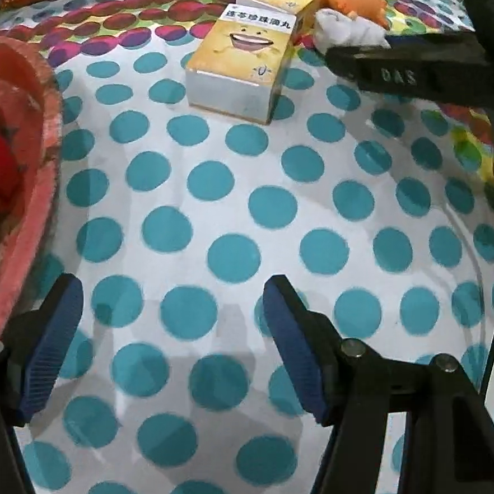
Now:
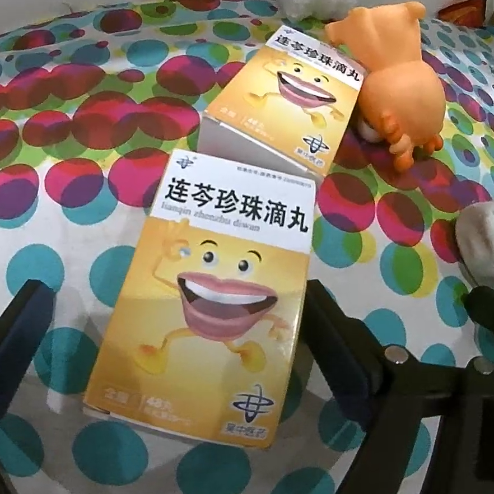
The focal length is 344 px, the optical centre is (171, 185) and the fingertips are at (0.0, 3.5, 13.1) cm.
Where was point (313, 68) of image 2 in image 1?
out of view
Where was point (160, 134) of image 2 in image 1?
[217, 14]
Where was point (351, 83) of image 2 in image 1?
out of view
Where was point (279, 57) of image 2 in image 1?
out of view
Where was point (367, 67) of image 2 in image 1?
out of view
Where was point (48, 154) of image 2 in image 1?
[155, 22]
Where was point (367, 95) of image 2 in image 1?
out of view
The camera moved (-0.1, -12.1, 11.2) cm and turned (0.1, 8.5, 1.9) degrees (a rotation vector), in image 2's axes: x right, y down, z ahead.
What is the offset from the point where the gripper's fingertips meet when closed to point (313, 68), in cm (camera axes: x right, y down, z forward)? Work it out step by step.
Match in image 1: out of view, so can't triangulate
Depth ≈ 14.0 cm
Right of the camera ≈ 6.4 cm
Down from the camera ≈ -5.3 cm
Offset = (right, down, depth) − fingertips = (6.4, -5.3, 14.0) − (0.0, 3.5, 13.1) = (6.4, -8.8, 0.9) cm
Would closing now pinch that exact spot? no
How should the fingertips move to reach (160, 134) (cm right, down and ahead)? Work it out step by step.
Match in image 1: (217, 14)
Lens distortion: too large to triangulate
Depth ≈ 15.6 cm
Right of the camera = (x − centre x) × depth / focal length = (160 − 171) × 15.6 / 344 = -0.5 cm
Down from the camera = (y − centre y) × depth / focal length = (134 − 185) × 15.6 / 344 = -2.3 cm
Offset = (right, down, depth) − fingertips = (-0.5, -2.3, 15.6) − (0.0, 3.5, 13.1) = (-0.5, -5.8, 2.5) cm
Would closing now pinch that exact spot? no
